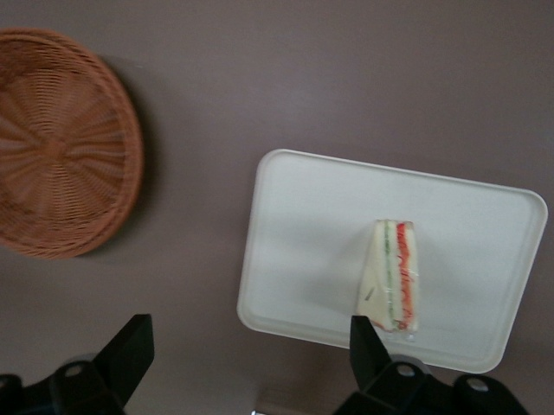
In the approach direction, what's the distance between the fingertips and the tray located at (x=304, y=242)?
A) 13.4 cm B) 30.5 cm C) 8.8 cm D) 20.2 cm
B) 30.5 cm
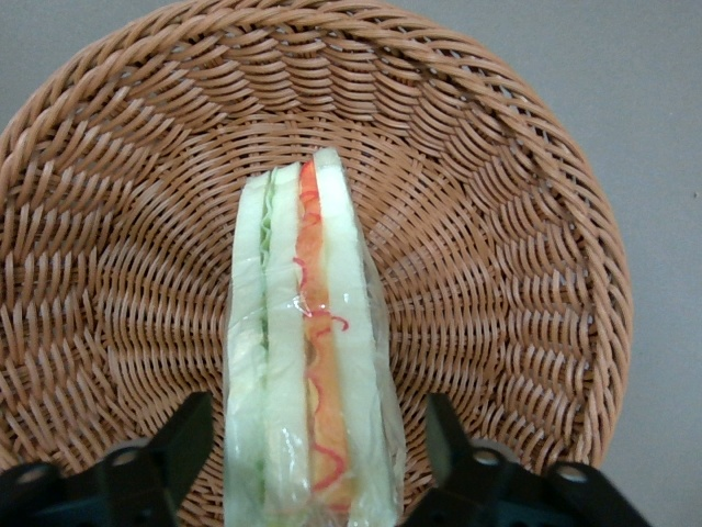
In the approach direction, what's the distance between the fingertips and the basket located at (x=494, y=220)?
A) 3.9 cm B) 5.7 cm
B) 5.7 cm
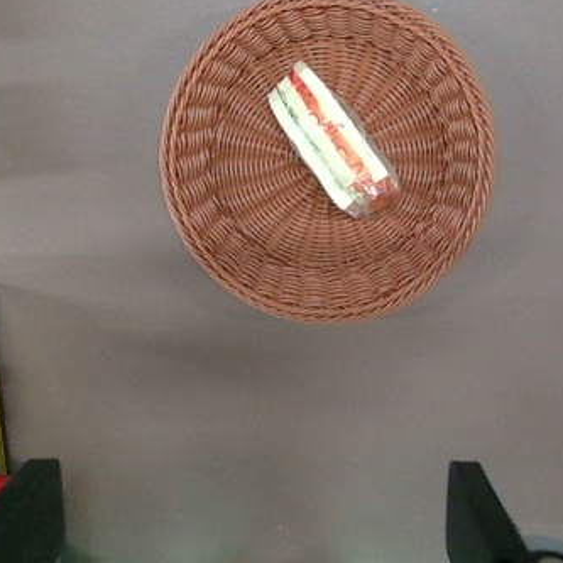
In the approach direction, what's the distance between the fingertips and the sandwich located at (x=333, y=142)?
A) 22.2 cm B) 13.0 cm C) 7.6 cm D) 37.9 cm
D) 37.9 cm
